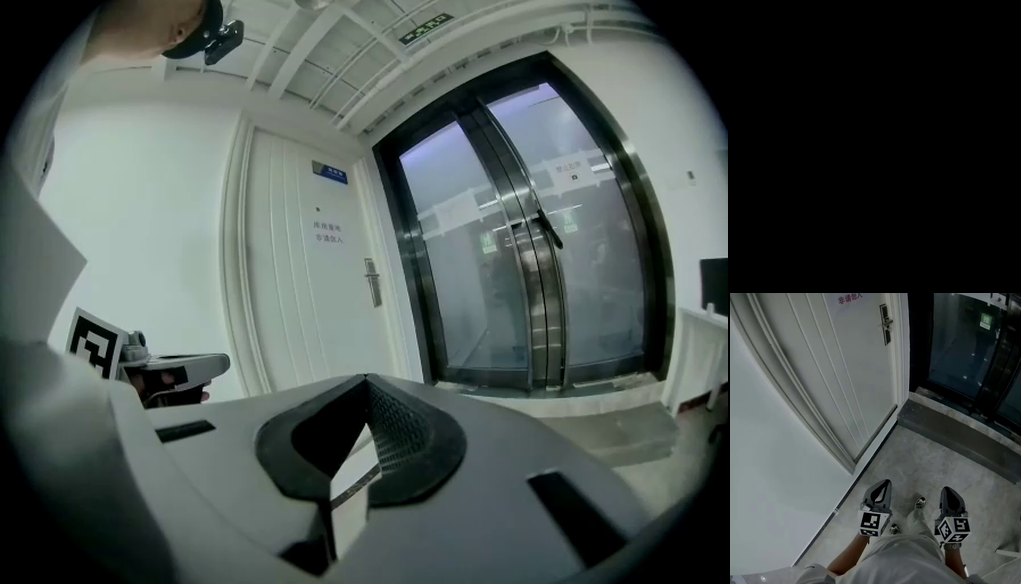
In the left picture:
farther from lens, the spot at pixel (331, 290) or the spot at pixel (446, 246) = spot at pixel (446, 246)
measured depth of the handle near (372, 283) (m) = 1.158
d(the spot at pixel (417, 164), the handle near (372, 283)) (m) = 1.148
